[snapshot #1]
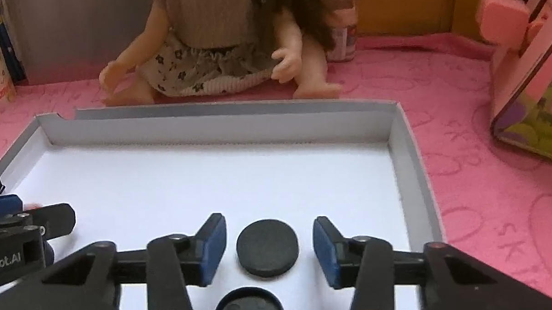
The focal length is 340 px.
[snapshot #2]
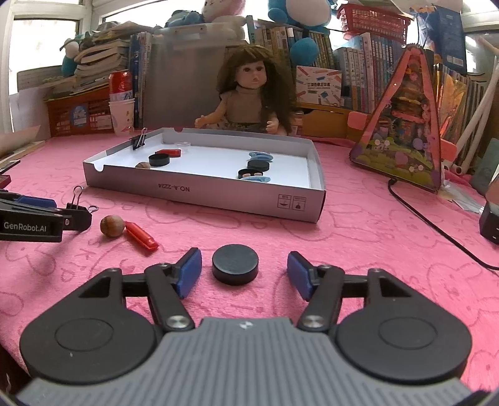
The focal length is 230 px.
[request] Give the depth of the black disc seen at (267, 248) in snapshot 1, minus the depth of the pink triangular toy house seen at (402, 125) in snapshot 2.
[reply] -15.5 cm.
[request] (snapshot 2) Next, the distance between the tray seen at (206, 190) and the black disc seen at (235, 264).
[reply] 9.9 cm.
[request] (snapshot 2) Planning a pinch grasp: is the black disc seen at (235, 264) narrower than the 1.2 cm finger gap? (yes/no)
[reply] No.
